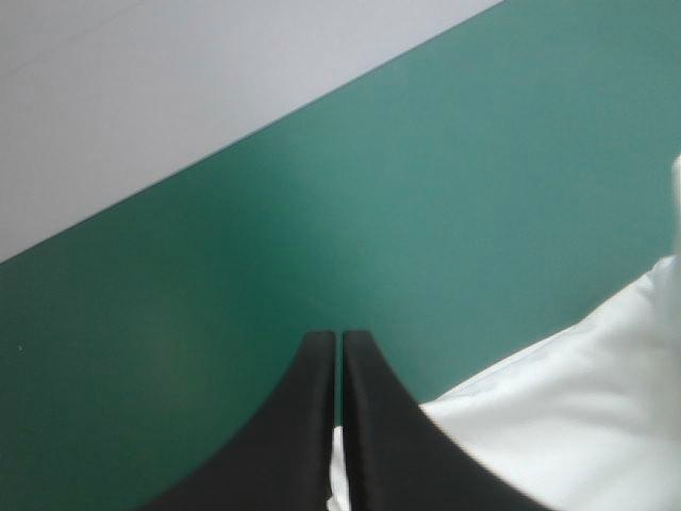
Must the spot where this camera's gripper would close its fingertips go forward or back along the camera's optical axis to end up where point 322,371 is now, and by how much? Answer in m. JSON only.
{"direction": "back", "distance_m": 0.024}

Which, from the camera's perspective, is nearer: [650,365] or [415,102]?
[650,365]

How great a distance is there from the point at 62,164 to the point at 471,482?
27.28 inches

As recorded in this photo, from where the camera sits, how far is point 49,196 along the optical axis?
642mm

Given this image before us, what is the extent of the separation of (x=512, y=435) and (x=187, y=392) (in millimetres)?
293

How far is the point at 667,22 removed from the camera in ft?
1.846

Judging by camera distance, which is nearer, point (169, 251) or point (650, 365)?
point (650, 365)

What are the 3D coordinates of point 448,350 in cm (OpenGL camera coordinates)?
(10.0, -10.8, -46.8)

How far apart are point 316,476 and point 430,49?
620 mm

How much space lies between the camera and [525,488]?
1.329ft

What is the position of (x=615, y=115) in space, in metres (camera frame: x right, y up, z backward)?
(0.280, 0.114, -0.532)

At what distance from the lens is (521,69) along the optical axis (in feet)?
1.908

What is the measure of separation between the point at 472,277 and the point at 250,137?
308mm

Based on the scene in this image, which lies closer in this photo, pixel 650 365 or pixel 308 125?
pixel 650 365

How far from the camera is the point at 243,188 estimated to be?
1.963ft

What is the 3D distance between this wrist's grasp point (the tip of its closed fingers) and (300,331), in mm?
393

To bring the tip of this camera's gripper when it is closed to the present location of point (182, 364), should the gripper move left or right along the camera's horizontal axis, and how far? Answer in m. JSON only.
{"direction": "left", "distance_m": 0.152}

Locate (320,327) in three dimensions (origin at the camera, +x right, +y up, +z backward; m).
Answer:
(-0.015, -0.094, -0.503)

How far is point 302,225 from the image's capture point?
558 mm

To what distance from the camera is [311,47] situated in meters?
0.657

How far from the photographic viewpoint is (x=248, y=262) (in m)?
0.552

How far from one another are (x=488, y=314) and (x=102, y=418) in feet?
1.250

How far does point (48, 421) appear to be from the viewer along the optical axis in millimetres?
528

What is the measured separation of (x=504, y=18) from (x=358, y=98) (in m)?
0.194

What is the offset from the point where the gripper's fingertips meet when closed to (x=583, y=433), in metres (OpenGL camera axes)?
(0.190, -0.127, -0.292)
